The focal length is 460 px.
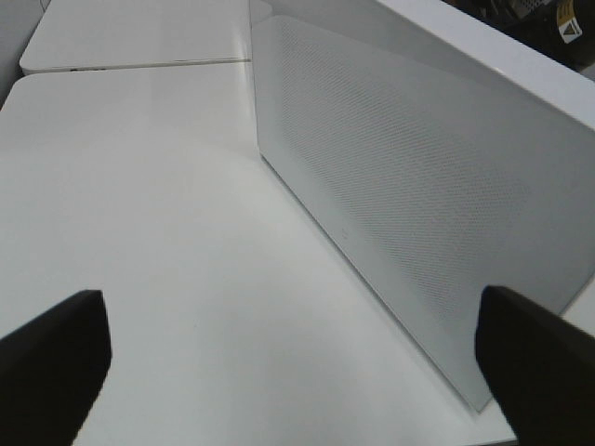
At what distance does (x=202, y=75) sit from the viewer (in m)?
0.648

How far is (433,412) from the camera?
1.106ft

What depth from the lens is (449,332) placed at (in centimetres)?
31.7

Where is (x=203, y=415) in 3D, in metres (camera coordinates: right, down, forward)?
(-0.067, 0.155, 0.337)

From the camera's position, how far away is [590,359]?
0.272 ft

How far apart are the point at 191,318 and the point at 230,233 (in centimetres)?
9.5

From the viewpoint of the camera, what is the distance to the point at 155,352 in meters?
0.371

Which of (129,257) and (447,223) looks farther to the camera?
(129,257)

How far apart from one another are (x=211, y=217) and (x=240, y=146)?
114 mm

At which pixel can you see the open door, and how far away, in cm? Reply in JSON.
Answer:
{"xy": [418, 214], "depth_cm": 29.1}

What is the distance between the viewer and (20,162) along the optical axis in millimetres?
530

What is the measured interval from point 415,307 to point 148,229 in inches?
10.53

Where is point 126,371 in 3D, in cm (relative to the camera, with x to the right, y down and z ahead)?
(-13.2, 13.1, 36.1)

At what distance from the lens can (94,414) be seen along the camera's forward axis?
0.338 meters

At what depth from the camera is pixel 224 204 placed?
1.574 ft

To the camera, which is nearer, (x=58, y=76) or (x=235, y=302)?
(x=235, y=302)

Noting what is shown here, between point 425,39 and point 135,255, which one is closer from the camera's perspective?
point 425,39

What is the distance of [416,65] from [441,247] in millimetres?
112
